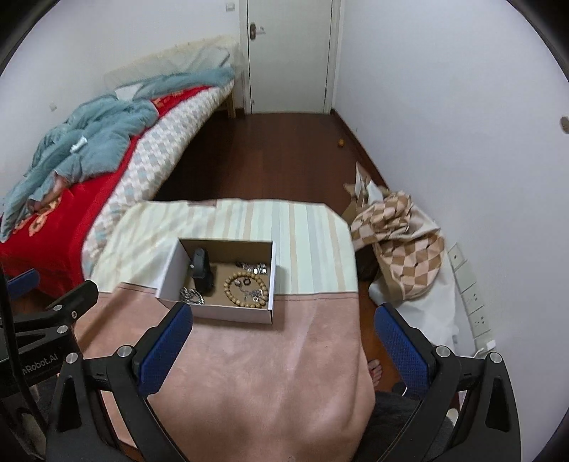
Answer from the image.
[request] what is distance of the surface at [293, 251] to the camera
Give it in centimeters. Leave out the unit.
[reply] 43.3
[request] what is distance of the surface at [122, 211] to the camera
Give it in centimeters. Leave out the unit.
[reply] 49.9
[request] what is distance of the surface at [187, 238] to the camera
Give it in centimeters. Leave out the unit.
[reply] 36.2
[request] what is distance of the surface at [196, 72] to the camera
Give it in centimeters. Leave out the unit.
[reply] 141.8
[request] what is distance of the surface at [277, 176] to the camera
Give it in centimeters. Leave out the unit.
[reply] 133.2
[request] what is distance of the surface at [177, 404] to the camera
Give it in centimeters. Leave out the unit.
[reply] 24.3
